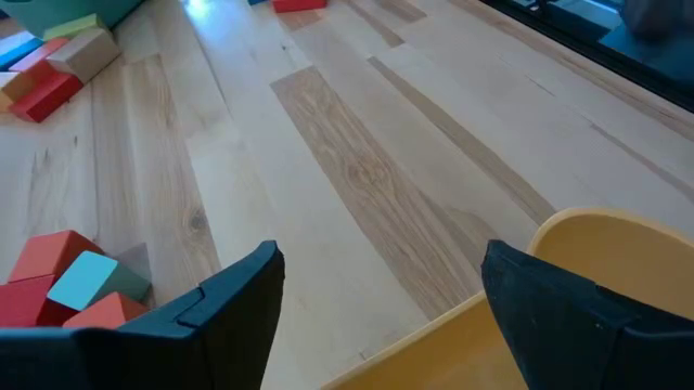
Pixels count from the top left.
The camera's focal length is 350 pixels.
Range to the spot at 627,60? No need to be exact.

28cm.

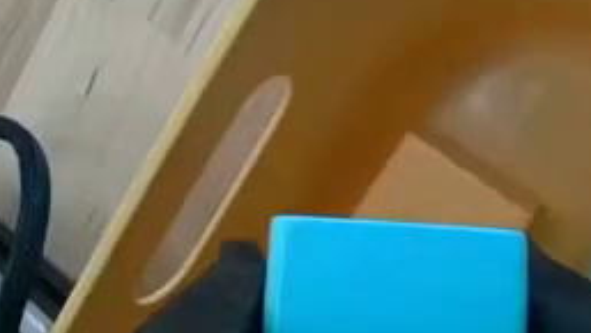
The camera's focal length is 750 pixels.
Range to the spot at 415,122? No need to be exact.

17cm.

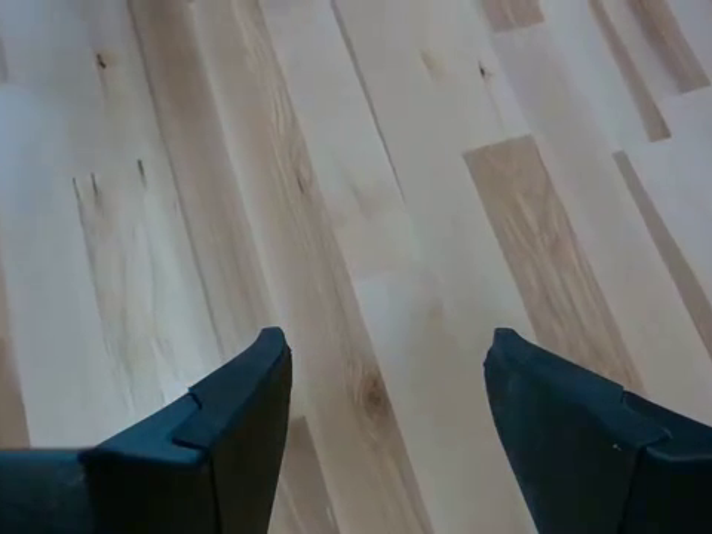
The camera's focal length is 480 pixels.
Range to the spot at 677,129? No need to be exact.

31cm.

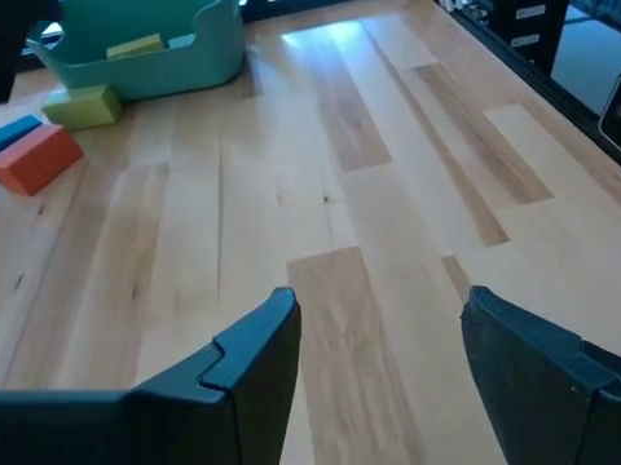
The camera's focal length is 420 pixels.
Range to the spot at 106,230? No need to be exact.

32cm.

